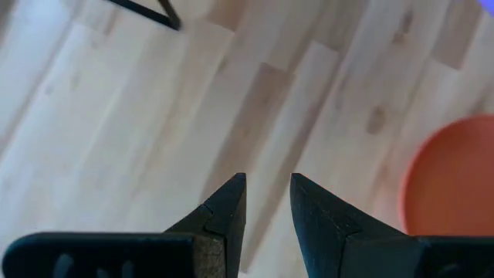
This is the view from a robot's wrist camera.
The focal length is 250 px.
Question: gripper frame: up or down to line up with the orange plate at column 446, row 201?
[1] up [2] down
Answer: 2

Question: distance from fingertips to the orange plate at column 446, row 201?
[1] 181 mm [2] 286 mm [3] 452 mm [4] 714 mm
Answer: 2

